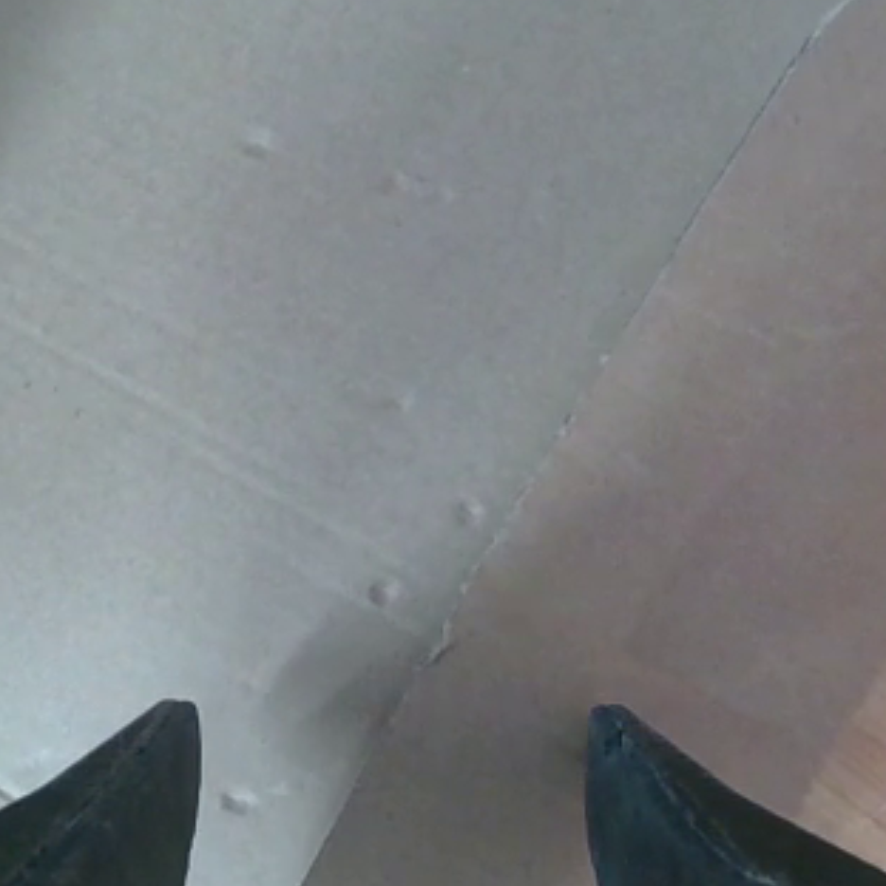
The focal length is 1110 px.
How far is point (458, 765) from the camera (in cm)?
16.0
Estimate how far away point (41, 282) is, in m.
0.177
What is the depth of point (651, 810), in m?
0.110
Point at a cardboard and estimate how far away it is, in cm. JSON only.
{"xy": [876, 305], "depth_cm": 15.3}
